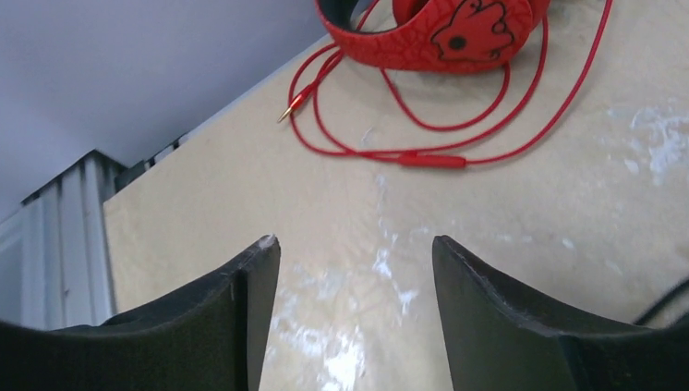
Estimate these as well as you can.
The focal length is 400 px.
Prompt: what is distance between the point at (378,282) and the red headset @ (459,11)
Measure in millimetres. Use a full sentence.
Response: The point at (378,282) and the red headset @ (459,11) sit about 153 millimeters from each other.

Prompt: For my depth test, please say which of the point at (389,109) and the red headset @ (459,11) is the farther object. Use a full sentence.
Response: Comparing the point at (389,109) with the red headset @ (459,11), the object at greater depth is the point at (389,109).

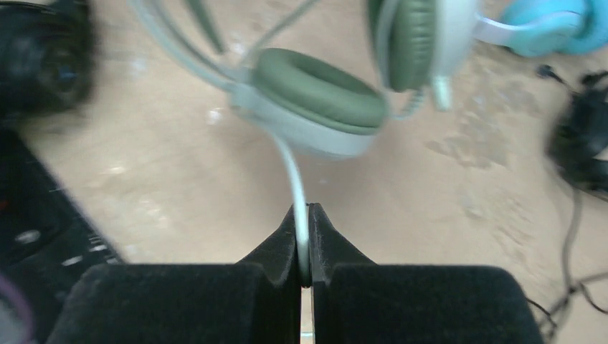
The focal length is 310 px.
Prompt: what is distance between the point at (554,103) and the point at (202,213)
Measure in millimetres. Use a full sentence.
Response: The point at (554,103) and the point at (202,213) sit about 486 millimeters from each other.

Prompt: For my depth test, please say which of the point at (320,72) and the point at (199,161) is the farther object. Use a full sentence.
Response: Comparing the point at (320,72) with the point at (199,161), the object at greater depth is the point at (199,161).

